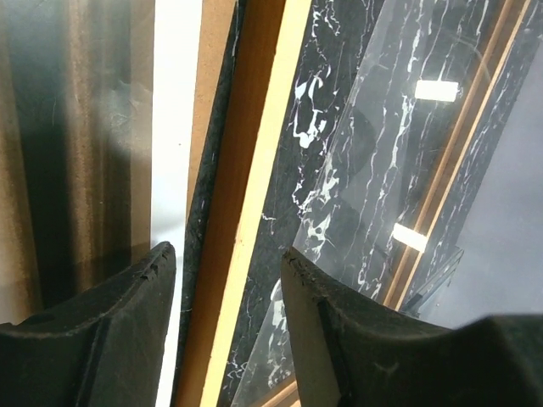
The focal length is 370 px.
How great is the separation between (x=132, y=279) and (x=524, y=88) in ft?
2.40

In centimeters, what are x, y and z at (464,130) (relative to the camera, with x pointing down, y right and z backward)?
(-8.5, 22.2, -44.8)

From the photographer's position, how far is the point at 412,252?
49.7cm

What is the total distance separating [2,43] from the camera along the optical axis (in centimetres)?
8.5

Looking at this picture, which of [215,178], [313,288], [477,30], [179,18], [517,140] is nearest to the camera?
[313,288]

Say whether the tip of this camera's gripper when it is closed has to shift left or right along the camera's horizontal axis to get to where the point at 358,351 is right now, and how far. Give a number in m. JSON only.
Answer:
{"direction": "right", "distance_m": 0.032}

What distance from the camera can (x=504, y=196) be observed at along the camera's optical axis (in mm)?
693

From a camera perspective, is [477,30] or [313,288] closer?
[313,288]

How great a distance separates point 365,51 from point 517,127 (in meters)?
0.56

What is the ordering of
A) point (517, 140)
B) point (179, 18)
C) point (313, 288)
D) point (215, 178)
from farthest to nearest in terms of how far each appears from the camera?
point (517, 140), point (215, 178), point (179, 18), point (313, 288)

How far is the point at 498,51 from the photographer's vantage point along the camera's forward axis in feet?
1.38

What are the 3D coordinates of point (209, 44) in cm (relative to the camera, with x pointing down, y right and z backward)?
(-5.8, -2.3, -13.1)

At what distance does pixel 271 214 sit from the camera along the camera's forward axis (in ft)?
0.71

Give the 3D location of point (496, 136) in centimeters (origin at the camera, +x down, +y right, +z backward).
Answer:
(-10.3, 34.7, -60.5)

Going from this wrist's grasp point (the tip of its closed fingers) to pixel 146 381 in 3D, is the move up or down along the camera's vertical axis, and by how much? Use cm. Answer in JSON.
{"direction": "down", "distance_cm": 2.9}

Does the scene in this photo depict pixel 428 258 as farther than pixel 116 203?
Yes

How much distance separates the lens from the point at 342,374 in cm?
6.7

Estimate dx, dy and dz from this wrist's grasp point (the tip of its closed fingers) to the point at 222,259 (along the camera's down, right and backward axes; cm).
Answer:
(0.8, -0.5, -2.7)

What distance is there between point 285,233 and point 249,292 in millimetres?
43

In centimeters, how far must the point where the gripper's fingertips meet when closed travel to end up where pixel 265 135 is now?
5.1

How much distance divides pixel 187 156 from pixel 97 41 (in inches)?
2.07

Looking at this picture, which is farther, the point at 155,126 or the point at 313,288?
the point at 155,126

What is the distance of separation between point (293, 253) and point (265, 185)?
4.8 cm

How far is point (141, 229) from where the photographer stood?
13.9cm

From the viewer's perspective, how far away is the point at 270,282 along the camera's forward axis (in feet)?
0.81

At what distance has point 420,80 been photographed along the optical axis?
0.30m
